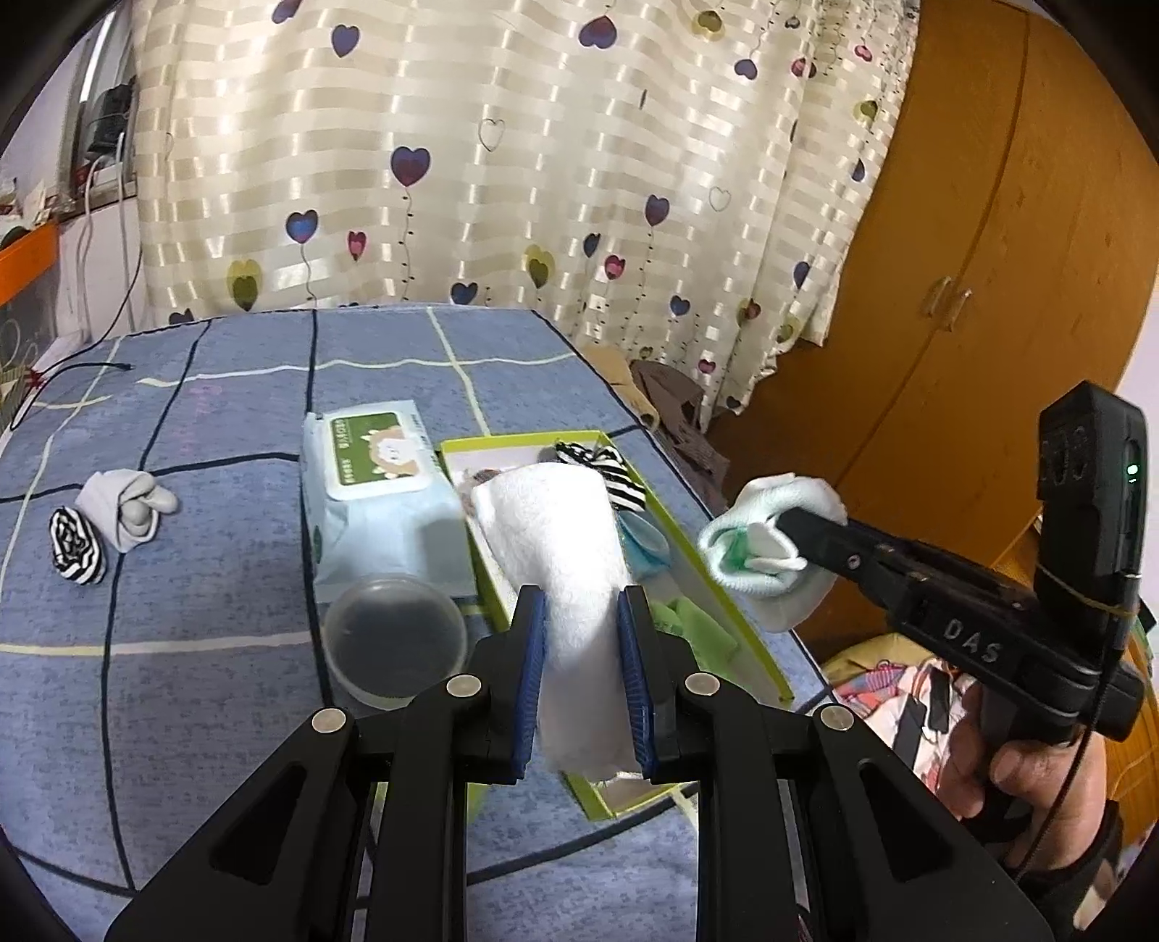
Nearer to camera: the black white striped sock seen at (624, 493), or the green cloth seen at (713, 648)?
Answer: the green cloth
